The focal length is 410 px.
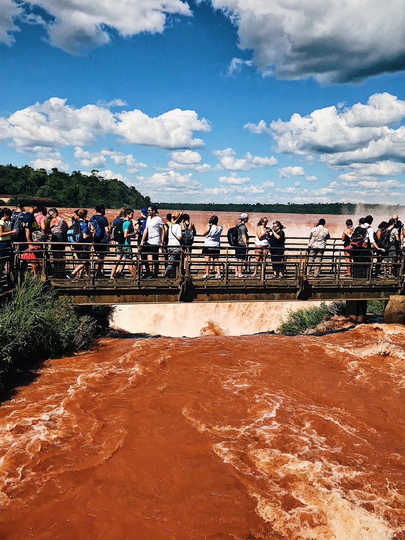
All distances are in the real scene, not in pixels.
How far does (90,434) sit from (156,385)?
7.01 ft

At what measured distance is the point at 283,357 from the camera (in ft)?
34.1

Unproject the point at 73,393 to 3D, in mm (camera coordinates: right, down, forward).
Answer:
(-2389, 2293, 7701)

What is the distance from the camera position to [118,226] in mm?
11182

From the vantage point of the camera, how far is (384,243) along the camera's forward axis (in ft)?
42.1

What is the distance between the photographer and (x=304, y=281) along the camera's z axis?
11427mm

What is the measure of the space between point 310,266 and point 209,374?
476cm

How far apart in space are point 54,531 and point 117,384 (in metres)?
3.96

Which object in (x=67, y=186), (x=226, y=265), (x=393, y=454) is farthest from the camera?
(x=67, y=186)

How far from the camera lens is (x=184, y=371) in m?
9.21

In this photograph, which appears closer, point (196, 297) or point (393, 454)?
point (393, 454)

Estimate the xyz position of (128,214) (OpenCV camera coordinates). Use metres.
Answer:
(-2.06, -1.55, 11.50)

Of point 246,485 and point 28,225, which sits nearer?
point 246,485

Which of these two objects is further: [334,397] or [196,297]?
[196,297]

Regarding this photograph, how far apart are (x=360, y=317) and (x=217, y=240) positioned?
682 centimetres

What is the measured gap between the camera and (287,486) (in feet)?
16.8

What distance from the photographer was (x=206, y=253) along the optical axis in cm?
1141

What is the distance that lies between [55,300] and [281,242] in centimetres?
633

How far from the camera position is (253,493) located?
4994mm

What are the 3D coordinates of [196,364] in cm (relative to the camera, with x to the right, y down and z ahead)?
(-14, 223, 965)

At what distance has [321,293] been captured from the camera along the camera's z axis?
11826mm

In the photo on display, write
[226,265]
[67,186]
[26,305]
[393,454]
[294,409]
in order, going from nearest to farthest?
1. [393,454]
2. [294,409]
3. [26,305]
4. [226,265]
5. [67,186]

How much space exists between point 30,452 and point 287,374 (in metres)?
5.49
